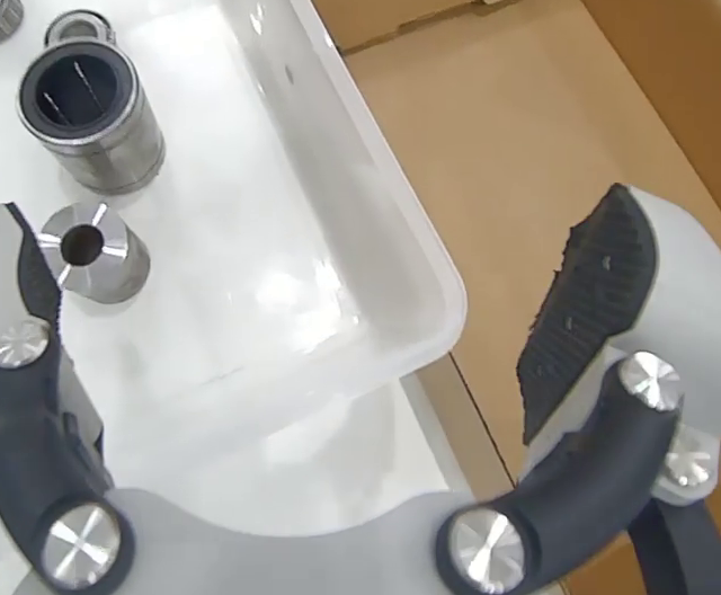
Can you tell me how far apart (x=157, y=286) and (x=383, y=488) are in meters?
0.14

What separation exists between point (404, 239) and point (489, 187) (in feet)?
0.39

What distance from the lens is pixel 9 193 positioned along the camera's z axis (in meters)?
0.26

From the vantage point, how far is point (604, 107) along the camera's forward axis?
0.31m

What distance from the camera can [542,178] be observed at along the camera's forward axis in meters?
0.30

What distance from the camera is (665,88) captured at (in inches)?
11.97

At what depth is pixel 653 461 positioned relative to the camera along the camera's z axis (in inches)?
3.07

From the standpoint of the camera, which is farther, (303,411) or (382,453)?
(382,453)

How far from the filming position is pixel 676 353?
85 mm

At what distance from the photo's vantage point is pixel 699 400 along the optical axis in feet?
0.29

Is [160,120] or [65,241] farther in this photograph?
[160,120]

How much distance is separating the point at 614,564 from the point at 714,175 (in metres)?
0.21

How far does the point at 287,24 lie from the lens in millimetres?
208

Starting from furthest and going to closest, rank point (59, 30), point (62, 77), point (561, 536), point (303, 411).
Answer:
point (59, 30)
point (62, 77)
point (303, 411)
point (561, 536)

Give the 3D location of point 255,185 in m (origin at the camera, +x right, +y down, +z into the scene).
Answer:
(-0.058, -0.058, 0.280)

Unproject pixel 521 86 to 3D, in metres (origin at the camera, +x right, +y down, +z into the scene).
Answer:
(0.094, -0.122, 0.309)

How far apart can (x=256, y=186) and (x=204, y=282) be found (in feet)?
0.19
